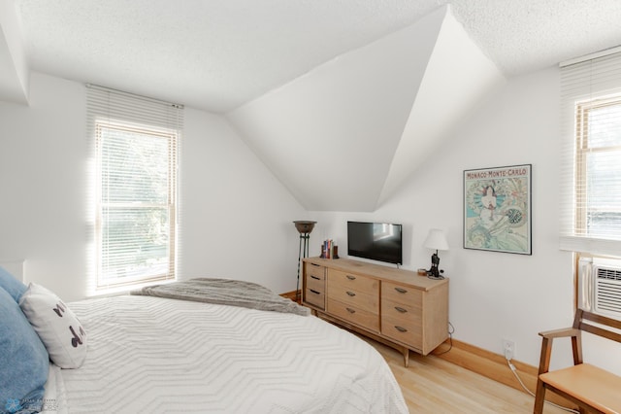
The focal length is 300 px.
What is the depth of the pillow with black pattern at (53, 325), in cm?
128.8
